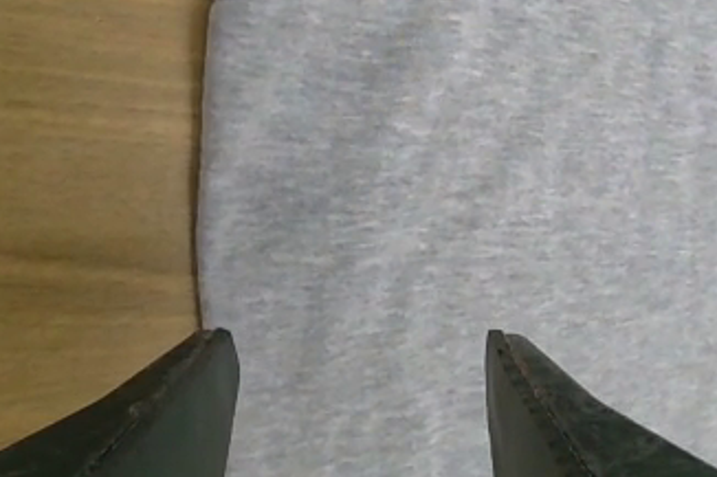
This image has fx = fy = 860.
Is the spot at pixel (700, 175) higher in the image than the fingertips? yes
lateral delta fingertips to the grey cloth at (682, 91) 105 millimeters right
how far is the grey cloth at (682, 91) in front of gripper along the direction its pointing 145 millimeters
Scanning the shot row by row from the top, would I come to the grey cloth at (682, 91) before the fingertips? yes
